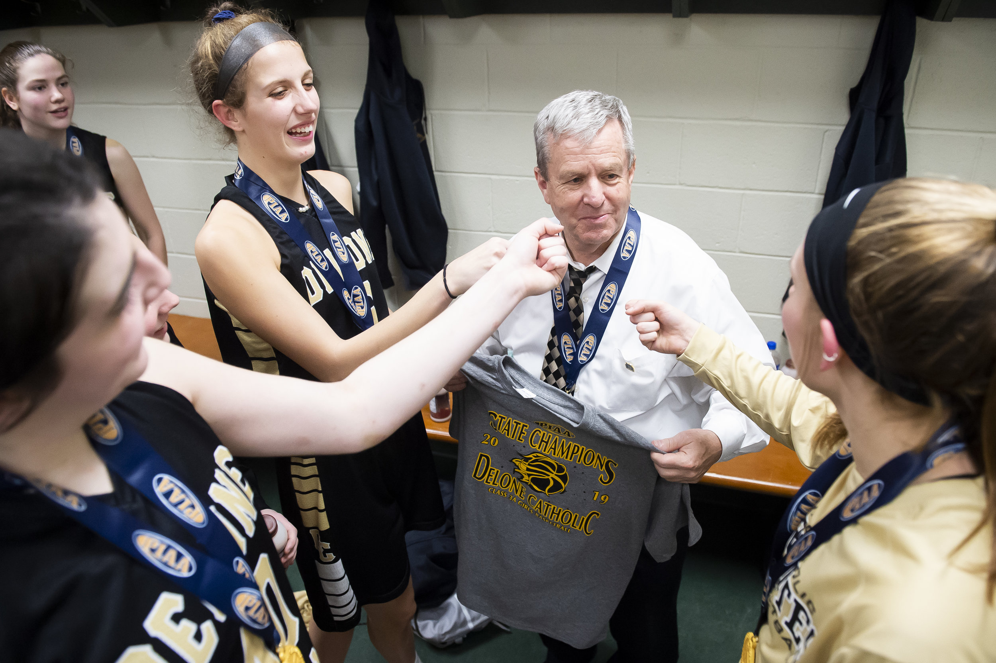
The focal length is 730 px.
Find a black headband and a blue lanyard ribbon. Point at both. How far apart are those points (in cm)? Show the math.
Black headband: at (835, 286), depth ≈ 71.1 cm
Blue lanyard ribbon: at (851, 507), depth ≈ 73.1 cm
Offset in the image plane ≈ 22.2 cm
Depth offset = 73.1 - 71.1 = 2.0 cm
Distance = sqrt(offset in the image plane^2 + depth offset^2) = sqrt(22.2^2 + 2.0^2) = 22.3 cm
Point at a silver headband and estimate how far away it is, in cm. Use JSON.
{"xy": [246, 51], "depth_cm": 117.9}
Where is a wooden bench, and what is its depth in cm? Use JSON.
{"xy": [727, 474], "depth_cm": 167.2}
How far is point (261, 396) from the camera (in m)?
0.84
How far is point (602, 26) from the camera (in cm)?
179.5
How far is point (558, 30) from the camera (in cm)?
183.3
